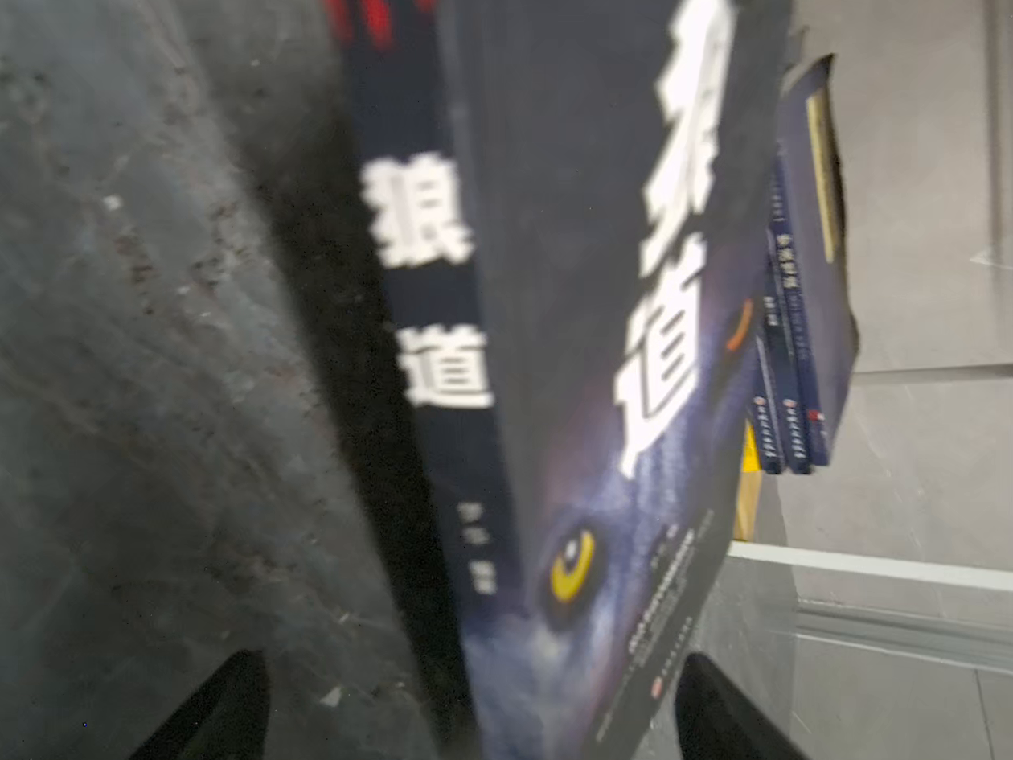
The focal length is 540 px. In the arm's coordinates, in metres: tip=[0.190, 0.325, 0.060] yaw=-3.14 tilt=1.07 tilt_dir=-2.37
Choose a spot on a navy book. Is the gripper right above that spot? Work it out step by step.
Navy book: at (809, 203)
Going straight down, the gripper lands at: (481, 676)
Offset right in the picture ≈ 0.222 m
Offset up in the picture ≈ 0.162 m
Picture right, in the arm's axes = (cos(yaw), sin(yaw)) = (cos(-3.14), sin(-3.14)) = (-1.000, -0.002)
Picture up, in the arm's axes = (-sin(yaw), cos(yaw)) = (0.002, -1.000)
Move = offset right · picture right + offset up · picture up = 0.222 · (-1.000, -0.002) + 0.162 · (0.002, -1.000) = (-0.222, -0.162) m
New position = tip + move = (0.190, 0.325) + (-0.222, -0.162) = (-0.032, 0.163) m
Distance to move = √((-0.222)² + (-0.162)²) = 0.275 m
Lined up (within 0.02 m)? 0.275 ≥ 0.02, so no
